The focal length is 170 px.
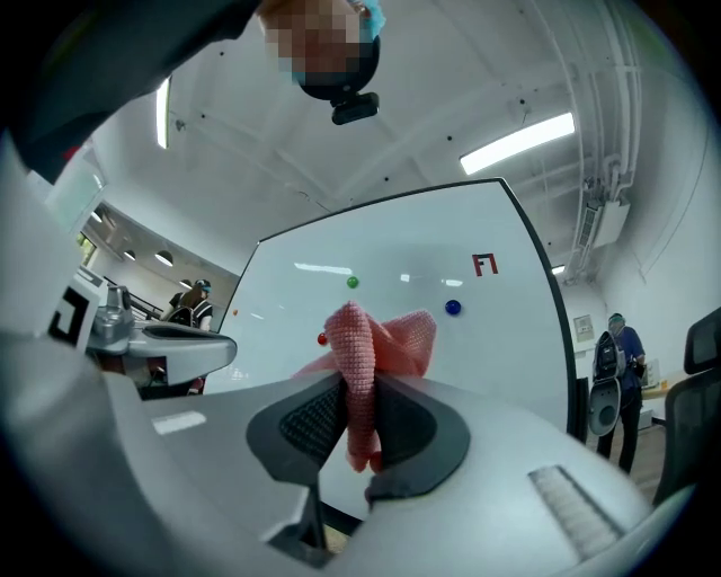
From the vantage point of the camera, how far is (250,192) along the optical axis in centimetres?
271.3

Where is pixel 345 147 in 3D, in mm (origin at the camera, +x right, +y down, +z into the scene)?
(-250, -1972, 2037)

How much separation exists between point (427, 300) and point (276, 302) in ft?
1.609

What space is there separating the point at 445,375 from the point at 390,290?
0.212 meters

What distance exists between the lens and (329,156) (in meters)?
2.187

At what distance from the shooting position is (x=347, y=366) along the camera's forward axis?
8.9 cm

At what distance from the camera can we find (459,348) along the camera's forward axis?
27.1 centimetres

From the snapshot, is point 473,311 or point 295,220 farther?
point 295,220

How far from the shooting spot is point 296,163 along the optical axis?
2.351 meters

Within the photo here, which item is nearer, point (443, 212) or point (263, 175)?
point (443, 212)

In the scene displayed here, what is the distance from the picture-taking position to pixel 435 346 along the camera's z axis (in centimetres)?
29.1

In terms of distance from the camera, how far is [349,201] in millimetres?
2879

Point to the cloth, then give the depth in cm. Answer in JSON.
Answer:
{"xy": [359, 349], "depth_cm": 9.1}

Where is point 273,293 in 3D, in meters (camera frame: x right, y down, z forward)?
(-0.336, 0.032, 0.596)

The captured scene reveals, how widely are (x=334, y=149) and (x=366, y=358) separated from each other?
2876 mm

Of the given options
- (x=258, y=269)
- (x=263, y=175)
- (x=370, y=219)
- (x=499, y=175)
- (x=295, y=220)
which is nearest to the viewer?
(x=370, y=219)

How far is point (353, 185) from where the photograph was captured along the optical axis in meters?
2.580

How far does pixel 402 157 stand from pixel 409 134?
13.12 inches
